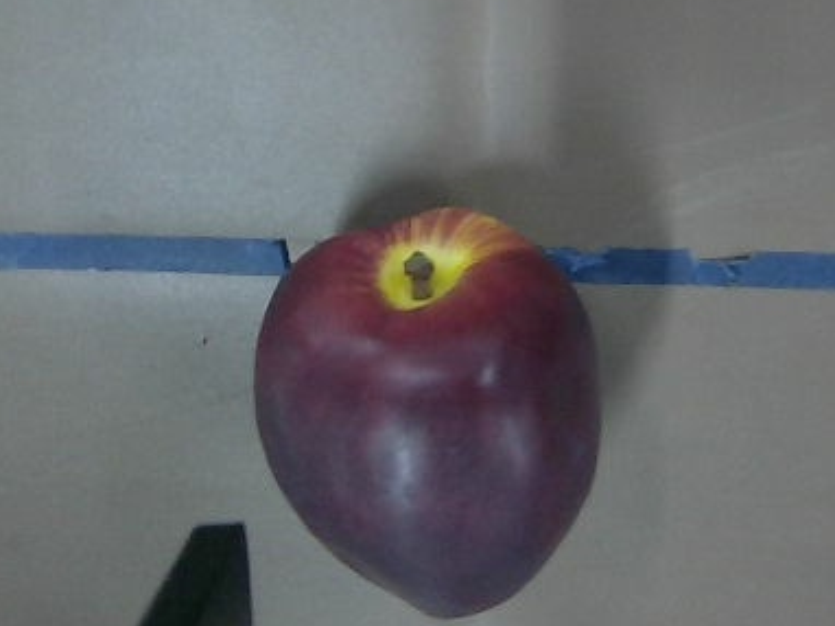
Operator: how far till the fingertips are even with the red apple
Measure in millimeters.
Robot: Roughly 40 millimeters.
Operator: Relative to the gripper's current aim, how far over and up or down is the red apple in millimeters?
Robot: Left by 22 millimeters, up by 16 millimeters.
